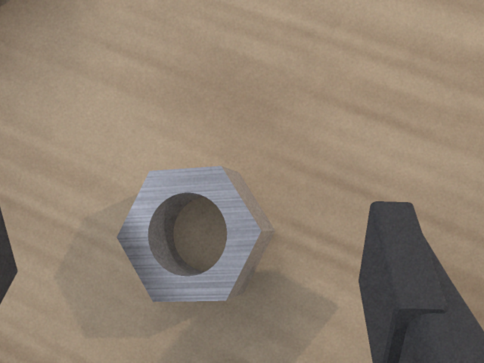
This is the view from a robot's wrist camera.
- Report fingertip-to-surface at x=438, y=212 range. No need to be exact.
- 2 inches.
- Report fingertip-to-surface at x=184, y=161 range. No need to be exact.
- 1 inch.
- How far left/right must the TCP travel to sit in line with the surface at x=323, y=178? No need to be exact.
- Right 1 inch.
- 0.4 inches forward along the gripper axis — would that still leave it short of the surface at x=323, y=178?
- Yes.
